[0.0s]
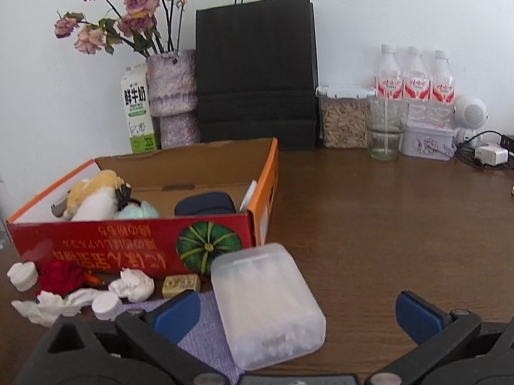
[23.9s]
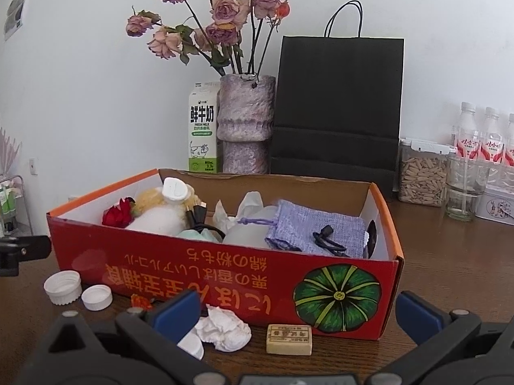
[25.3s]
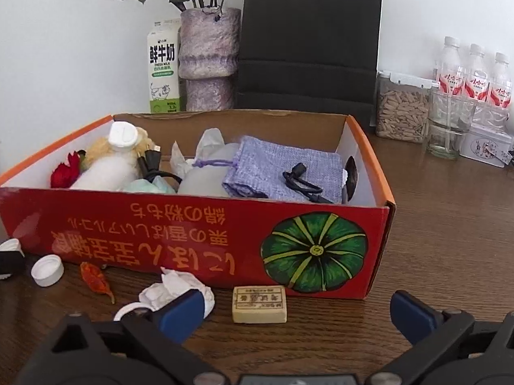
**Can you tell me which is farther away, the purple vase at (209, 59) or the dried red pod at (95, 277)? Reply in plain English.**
The purple vase is further away.

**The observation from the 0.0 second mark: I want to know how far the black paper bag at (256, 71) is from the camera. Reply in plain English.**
Roughly 549 millimetres from the viewpoint.

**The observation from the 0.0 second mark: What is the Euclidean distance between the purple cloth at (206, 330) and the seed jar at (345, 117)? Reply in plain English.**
Best guess: 495 millimetres.

